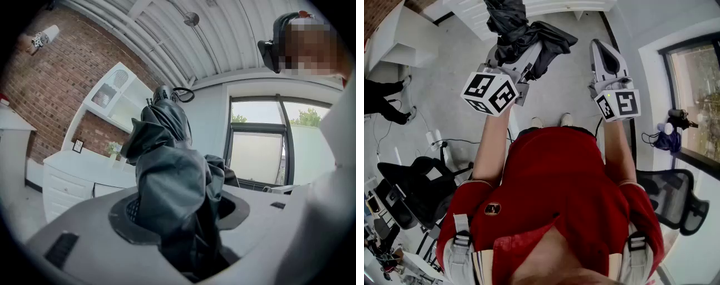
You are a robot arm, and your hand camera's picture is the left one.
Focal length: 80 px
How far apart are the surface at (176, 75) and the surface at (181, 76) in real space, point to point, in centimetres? About 11.2 centimetres apart.
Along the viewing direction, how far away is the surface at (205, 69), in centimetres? About 141.7 centimetres.
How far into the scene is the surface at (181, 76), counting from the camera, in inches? I'd say 54.2 inches.
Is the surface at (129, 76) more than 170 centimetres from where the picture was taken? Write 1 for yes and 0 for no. 0
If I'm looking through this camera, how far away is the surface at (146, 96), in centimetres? The surface at (146, 96) sits about 122.0 centimetres away.
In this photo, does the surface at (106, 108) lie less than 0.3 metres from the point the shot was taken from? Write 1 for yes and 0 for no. 0
